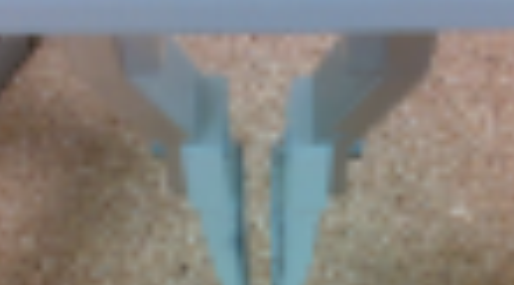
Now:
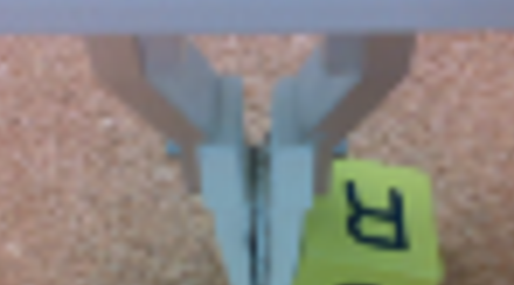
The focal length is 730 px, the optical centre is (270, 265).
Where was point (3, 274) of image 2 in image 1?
[463, 237]
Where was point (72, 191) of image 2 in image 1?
out of view
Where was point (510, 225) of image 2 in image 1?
out of view
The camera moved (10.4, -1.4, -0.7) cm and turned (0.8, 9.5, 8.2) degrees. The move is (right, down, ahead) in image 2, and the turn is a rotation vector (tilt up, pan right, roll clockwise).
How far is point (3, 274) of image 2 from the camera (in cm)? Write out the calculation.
Same point in image 1: (463, 237)
Lens distortion: small
With the camera's turn undone = (463, 237) rotated by (-0.8, -9.5, -8.2) degrees = (333, 230)
Parallax in x = 333 − 3 = 330 px
Pixels from centre = 333 − 270 = 63 px
Depth = (focal length × move right − pixels from centre × move ahead) / parallax = (730 × 10.4 − 63 × (-0.7)) / 330 = (7592 − (-44.1)) / 330 = 7636.1 / 330 = 23.1 cm
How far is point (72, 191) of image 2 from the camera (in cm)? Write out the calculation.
Same point in image 1: out of view, so can't triangulate
Depth by eye ≈ 25.1 cm
